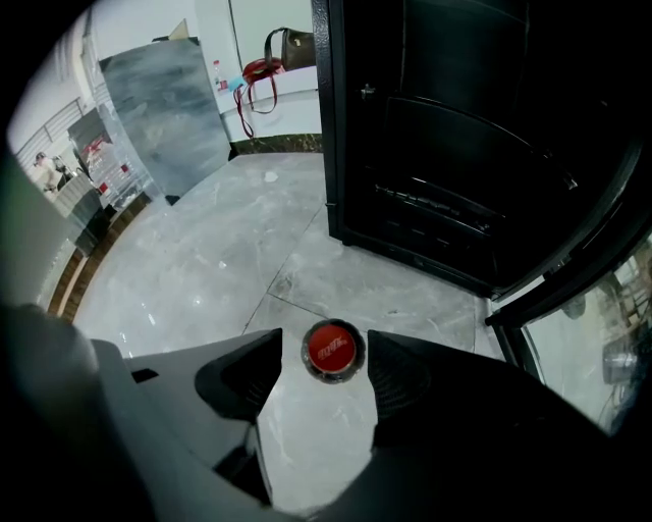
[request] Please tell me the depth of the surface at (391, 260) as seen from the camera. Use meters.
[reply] 0.291
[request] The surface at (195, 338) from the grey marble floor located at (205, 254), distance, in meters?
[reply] 0.217
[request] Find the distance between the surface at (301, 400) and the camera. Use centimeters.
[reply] 17.1
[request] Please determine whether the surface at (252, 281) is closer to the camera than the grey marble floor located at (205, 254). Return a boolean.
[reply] True
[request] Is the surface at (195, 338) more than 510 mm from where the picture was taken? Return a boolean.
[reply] False
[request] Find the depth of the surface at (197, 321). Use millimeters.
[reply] 248
